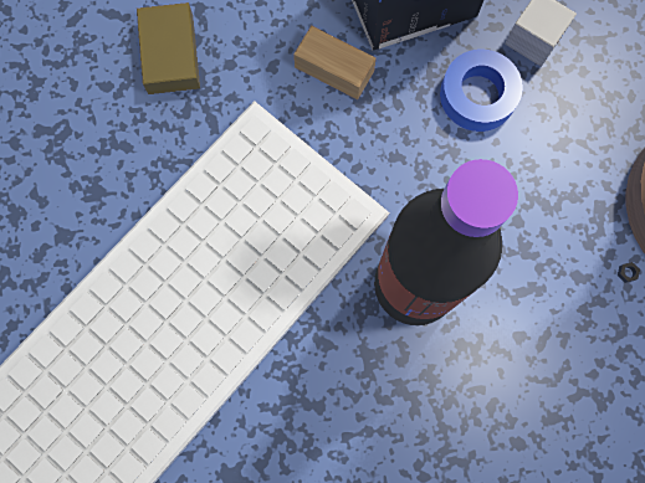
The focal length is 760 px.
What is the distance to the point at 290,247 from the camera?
534 millimetres

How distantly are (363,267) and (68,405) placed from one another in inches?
8.64

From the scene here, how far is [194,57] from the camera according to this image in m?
0.560

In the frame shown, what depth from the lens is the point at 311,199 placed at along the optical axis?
0.538 meters

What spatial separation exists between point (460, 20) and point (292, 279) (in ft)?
0.794

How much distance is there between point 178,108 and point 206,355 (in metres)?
0.187

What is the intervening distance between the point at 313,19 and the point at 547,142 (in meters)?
0.202

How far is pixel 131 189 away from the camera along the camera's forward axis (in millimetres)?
558

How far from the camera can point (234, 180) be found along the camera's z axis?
541 mm

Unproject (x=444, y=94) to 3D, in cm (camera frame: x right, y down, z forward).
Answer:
(9.0, -10.8, 55.9)

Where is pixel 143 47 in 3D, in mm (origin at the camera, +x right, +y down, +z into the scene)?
(-131, -142, 560)

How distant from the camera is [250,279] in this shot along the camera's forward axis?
1.725ft

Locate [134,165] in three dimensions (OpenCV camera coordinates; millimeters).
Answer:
(-138, -56, 561)

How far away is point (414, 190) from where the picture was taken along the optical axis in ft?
1.829

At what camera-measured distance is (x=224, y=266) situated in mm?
528

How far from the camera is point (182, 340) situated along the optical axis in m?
0.517
